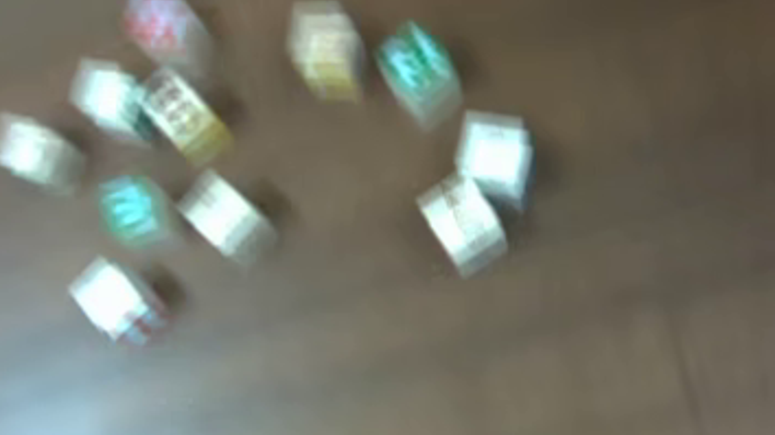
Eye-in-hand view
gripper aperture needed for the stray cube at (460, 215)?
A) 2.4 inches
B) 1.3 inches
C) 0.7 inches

B) 1.3 inches

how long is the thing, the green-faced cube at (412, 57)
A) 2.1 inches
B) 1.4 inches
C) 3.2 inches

A) 2.1 inches

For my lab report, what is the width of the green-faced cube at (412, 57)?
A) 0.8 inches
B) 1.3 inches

B) 1.3 inches

